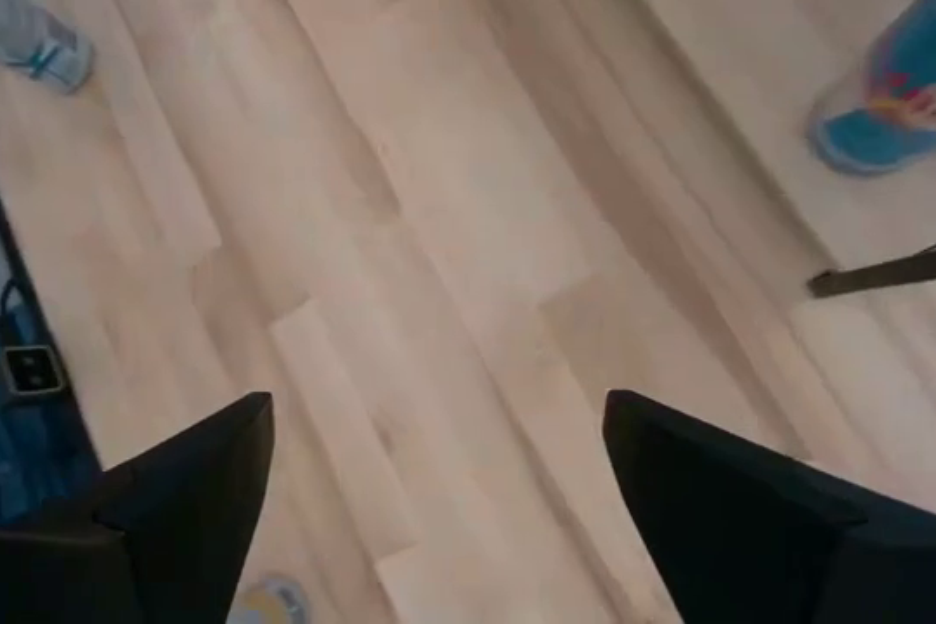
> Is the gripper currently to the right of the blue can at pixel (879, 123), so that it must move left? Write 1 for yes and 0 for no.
0
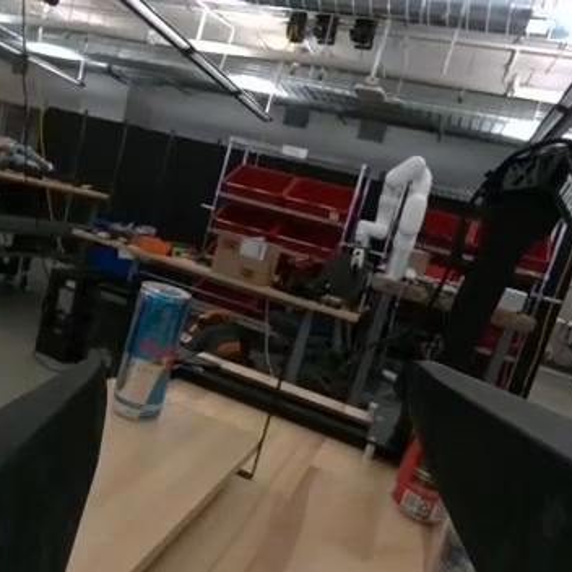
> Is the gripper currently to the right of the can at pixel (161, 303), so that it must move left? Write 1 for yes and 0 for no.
1
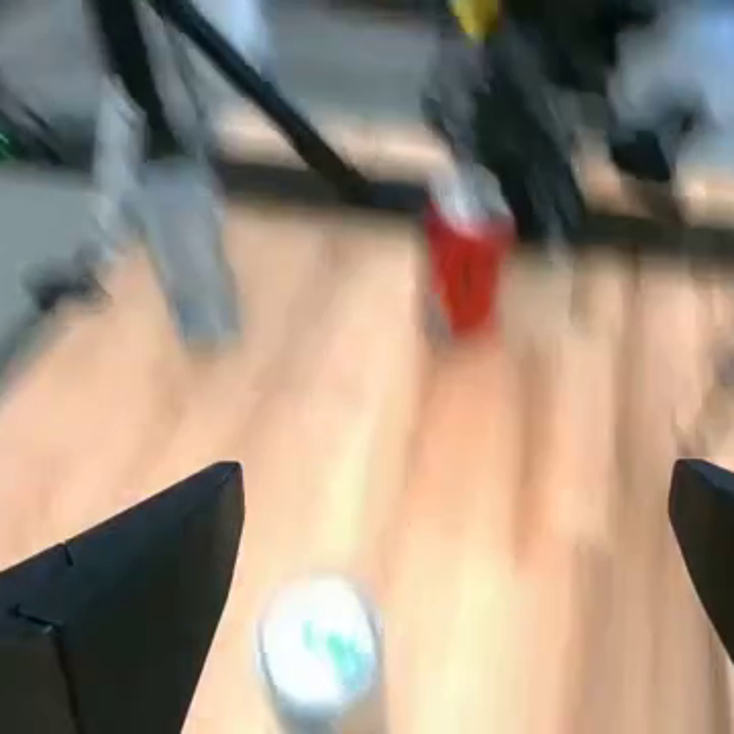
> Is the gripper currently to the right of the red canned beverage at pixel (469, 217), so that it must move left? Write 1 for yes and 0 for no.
0
